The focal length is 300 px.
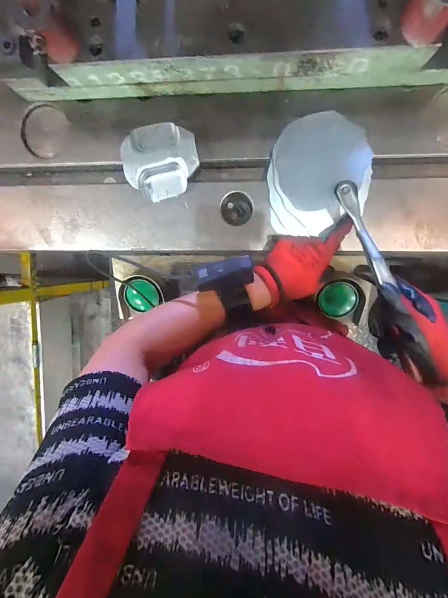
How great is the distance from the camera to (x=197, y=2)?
0.37m

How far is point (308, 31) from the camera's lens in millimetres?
382

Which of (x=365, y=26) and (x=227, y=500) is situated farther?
(x=365, y=26)

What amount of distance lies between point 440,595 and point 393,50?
52.5 cm

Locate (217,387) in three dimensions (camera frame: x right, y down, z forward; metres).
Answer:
(-0.005, 0.066, 0.224)

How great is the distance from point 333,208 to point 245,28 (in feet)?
0.84

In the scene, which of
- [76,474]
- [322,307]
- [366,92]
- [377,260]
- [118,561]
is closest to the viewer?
[118,561]

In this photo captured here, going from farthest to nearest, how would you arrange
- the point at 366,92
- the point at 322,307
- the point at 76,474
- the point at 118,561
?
the point at 322,307, the point at 366,92, the point at 76,474, the point at 118,561

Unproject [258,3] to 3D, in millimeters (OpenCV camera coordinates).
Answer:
(42, -366, 372)

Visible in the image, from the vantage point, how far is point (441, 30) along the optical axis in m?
0.34

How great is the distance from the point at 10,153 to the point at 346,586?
0.68m

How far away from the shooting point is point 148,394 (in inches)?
9.06

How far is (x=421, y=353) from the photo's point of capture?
0.34 metres

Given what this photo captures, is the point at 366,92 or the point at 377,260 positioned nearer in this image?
the point at 377,260

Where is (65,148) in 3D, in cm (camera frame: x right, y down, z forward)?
(-27.4, -26.1, 52.0)

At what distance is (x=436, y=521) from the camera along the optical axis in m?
0.18

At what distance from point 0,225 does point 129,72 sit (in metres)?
0.33

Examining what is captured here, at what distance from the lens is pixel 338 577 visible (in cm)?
15.6

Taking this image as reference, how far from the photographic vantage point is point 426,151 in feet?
1.50

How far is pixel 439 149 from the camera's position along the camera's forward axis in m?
0.46

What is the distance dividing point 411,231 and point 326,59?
0.27m

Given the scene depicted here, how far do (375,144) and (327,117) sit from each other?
0.337 ft
